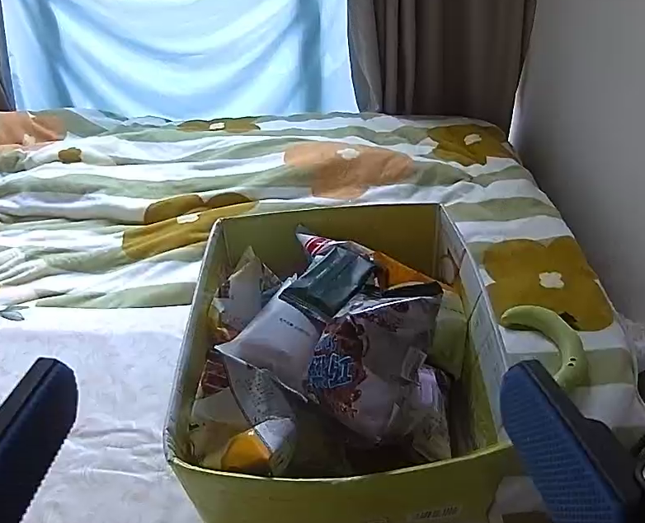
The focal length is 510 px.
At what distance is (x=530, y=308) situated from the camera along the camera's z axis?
31.85 inches

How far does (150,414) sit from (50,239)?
27.33 inches

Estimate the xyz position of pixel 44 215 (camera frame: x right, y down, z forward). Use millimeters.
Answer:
(-646, -100, 1060)

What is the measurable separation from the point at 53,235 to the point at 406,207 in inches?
32.16

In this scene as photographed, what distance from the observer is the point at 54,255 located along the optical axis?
956 millimetres

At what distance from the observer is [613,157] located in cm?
104.0

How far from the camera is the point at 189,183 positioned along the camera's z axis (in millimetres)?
1134

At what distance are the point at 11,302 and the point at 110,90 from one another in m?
1.01

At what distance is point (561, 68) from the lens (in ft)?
4.11

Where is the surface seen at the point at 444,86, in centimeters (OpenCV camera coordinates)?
(42.7, -59.2, 163.7)

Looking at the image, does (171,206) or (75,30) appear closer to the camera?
(171,206)

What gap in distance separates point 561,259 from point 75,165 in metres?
1.15

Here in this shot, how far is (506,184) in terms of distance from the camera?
1.13 meters

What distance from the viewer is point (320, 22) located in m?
1.54

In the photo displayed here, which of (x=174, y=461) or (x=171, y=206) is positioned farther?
(x=171, y=206)

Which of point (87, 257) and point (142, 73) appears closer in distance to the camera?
point (87, 257)

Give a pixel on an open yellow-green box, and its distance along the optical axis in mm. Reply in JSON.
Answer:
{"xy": [348, 495], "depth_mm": 324}

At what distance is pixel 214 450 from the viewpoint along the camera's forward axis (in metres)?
0.35
